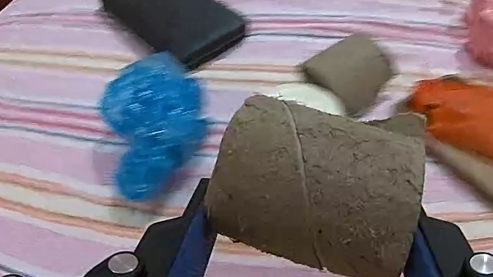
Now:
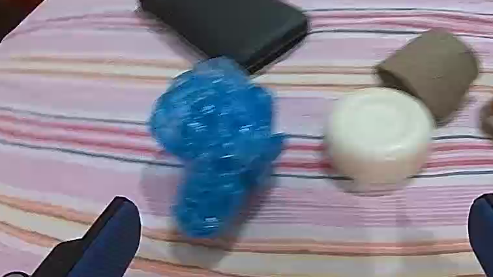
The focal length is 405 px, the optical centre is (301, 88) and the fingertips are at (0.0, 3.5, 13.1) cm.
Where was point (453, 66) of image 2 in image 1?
[369, 66]
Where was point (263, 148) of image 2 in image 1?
[189, 128]
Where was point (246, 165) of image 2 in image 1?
[173, 141]
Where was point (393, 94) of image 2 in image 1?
[309, 89]
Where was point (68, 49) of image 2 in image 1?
[35, 43]
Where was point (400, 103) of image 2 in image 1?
[314, 96]
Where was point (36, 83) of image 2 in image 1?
[6, 71]
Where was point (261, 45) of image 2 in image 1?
[202, 44]
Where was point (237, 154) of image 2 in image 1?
[166, 131]
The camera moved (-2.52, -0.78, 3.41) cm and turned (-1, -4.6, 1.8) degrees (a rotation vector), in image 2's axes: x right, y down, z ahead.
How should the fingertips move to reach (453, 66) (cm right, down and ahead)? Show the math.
Match in image 1: (369, 66)
Lens distortion: too large to triangulate
Depth ≈ 23.4 cm
Right of the camera ≈ 9.3 cm
Down from the camera ≈ -1.4 cm
From the fingertips = (right, down, depth) - fingertips = (9.3, -1.4, 23.4) - (0.0, 3.5, 13.1) = (9.3, -4.9, 10.3) cm
If I closed now, would that point be between the fingertips? no
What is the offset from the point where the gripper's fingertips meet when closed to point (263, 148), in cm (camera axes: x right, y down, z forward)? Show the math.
Match in image 1: (189, 128)
Lens distortion: too large to triangulate
Depth ≈ 18.5 cm
Right of the camera = (x - centre x) · depth / focal length = (263 - 301) · 18.5 / 405 = -1.7 cm
Down from the camera = (y - centre y) · depth / focal length = (148 - 88) · 18.5 / 405 = 2.7 cm
From the fingertips = (right, down, depth) - fingertips = (-1.7, 2.7, 18.5) - (0.0, 3.5, 13.1) = (-1.7, -0.8, 5.4) cm
If I closed now, would that point be between the fingertips? no
